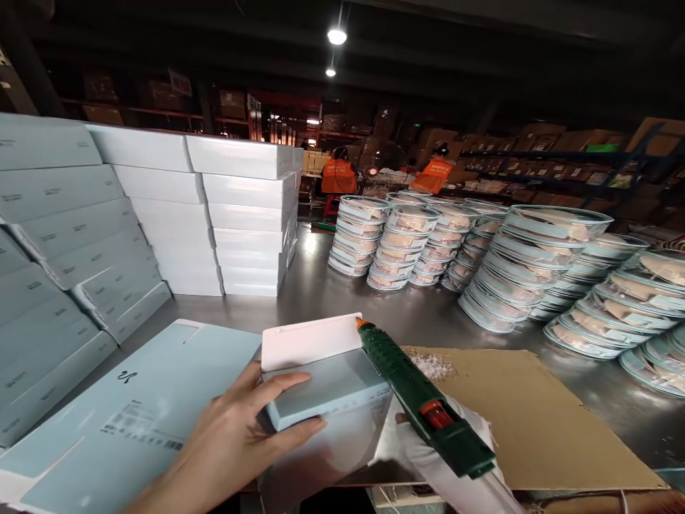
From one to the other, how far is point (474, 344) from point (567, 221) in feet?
1.423

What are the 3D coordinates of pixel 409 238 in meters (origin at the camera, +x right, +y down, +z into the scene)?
(0.174, -0.066, 0.609)

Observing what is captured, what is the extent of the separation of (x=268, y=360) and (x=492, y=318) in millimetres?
597

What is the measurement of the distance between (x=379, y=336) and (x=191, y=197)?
42.7cm

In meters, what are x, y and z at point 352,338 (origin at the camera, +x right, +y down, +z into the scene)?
(0.012, 0.144, 0.300)

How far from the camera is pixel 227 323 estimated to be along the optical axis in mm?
646

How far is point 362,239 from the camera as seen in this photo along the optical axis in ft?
2.220

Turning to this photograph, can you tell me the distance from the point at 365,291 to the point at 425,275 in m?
0.210

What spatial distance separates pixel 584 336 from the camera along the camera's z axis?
55.9 centimetres

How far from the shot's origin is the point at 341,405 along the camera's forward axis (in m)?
0.220

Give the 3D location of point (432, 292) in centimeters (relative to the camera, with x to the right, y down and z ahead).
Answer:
(30.3, 16.0, 78.1)

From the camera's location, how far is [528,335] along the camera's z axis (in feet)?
2.234

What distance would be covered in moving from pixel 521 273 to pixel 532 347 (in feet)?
1.150

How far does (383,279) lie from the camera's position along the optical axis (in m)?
0.707

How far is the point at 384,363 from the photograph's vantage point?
23.1cm

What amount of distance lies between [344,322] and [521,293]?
0.467m

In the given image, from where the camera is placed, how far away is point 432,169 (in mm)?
3330

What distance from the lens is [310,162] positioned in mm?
3752
